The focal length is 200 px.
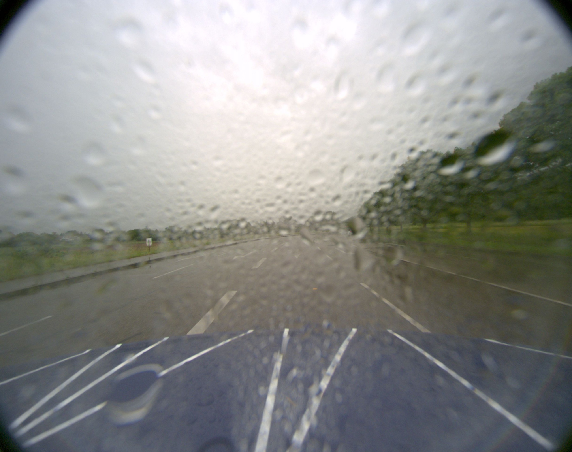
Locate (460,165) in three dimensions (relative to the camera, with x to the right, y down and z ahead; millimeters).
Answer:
(18772, -6775, 21807)

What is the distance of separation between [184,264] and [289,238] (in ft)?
73.7

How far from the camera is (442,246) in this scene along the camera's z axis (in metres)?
15.8

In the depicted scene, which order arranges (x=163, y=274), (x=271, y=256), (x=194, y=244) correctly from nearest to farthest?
(x=163, y=274) < (x=271, y=256) < (x=194, y=244)

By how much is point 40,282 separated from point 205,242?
16785mm

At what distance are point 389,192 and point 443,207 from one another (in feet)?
28.3

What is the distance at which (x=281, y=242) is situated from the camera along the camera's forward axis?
24522mm

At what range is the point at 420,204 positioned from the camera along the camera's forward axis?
28878 mm

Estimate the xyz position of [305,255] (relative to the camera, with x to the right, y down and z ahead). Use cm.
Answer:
(113, 173, 1253)

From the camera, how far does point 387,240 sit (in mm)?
27758

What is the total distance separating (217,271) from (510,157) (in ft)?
67.7

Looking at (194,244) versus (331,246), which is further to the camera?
(194,244)

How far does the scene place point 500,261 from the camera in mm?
11517

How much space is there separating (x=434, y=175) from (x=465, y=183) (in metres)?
3.76

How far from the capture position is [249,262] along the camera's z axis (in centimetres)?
1039

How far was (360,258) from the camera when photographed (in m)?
10.8

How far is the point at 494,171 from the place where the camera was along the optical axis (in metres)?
15.8

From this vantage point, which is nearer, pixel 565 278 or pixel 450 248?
pixel 565 278

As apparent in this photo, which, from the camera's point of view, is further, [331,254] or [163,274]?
[331,254]

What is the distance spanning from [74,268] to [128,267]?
7.37ft

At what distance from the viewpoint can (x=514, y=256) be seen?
1054 centimetres

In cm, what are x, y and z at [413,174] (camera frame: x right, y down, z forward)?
(1895, -802, 3016)

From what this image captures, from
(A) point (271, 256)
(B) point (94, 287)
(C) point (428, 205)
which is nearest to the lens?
(B) point (94, 287)
